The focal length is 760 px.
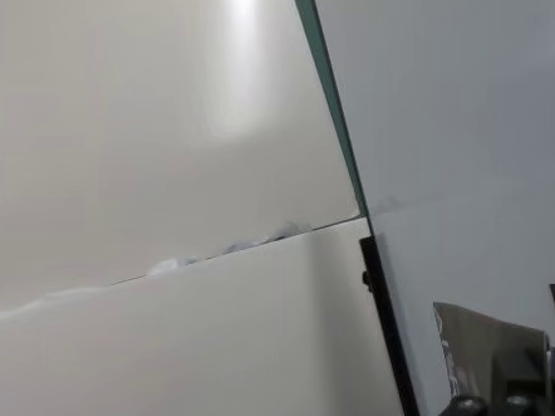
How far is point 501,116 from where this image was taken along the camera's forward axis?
0.437 m

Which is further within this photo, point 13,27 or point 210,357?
point 13,27

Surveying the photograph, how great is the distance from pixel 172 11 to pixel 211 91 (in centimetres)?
15.8

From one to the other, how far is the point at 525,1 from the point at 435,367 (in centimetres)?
49.8

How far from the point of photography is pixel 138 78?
1.306 metres

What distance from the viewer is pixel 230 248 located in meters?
1.150

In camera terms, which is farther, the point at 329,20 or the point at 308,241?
the point at 308,241

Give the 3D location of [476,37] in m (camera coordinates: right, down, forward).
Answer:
(0.118, -0.102, 0.452)

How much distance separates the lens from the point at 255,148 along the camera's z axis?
1.255m

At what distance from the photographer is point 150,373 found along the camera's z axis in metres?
1.067

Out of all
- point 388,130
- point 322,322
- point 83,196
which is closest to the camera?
point 388,130

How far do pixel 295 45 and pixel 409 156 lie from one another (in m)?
0.689

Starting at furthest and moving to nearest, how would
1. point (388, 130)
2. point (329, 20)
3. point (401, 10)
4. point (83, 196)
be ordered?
point (83, 196) → point (329, 20) → point (388, 130) → point (401, 10)

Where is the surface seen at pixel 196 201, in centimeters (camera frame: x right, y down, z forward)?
(-13.0, -1.0, 124.3)

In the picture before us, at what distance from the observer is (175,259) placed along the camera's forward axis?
47.24 inches

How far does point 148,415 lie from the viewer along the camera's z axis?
41.51 inches

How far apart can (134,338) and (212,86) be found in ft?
1.473

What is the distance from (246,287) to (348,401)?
0.214m

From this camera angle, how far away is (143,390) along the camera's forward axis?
41.83 inches

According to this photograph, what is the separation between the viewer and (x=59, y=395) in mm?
1071

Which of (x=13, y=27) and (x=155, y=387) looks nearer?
(x=155, y=387)

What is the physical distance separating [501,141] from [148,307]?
28.98 inches

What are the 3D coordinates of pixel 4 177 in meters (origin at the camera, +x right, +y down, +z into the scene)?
(-0.441, -0.047, 1.287)
